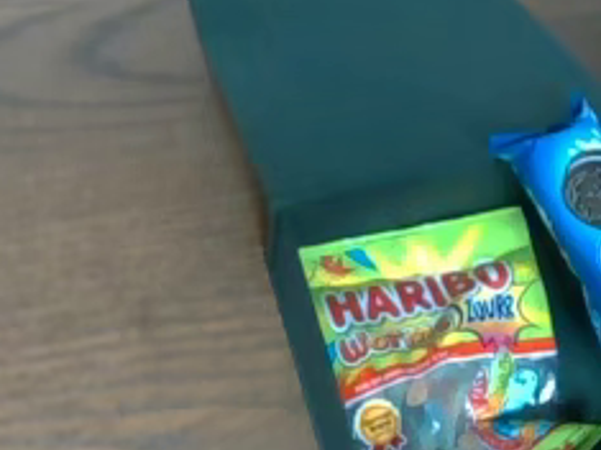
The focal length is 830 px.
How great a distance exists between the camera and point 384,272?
472mm

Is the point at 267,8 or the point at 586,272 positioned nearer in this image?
the point at 586,272

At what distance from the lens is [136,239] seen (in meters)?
0.488

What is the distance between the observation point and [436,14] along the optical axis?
0.534 metres

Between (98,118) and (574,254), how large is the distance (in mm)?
294

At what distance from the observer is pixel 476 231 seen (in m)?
0.484

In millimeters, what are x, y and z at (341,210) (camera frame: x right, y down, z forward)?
(21, -7, 439)

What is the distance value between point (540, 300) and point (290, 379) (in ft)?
0.486

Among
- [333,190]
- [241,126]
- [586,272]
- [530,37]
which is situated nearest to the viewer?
[586,272]

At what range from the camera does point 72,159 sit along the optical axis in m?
0.505

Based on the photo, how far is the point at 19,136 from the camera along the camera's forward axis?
508 mm

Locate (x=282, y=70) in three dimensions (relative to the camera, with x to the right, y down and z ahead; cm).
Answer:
(-1.1, -8.9, 49.6)

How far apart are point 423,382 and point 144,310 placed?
0.530 ft

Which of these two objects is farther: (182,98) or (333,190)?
(182,98)

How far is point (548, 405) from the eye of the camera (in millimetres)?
453

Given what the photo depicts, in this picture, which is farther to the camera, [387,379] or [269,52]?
[269,52]

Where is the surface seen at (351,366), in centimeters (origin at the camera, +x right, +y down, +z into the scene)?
(2.7, 7.7, 44.4)

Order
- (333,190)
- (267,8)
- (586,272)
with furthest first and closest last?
(267,8)
(333,190)
(586,272)

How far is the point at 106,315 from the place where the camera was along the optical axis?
46.8 cm

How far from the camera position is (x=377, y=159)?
17.14 inches

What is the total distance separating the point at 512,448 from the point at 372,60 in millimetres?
235

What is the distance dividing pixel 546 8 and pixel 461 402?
0.934ft

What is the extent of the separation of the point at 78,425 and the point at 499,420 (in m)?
0.228
